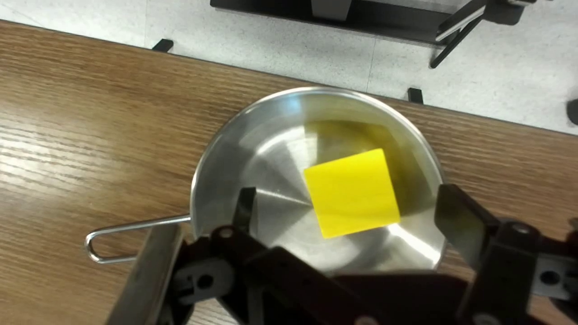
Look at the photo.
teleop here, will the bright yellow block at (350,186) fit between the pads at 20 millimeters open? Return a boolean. false
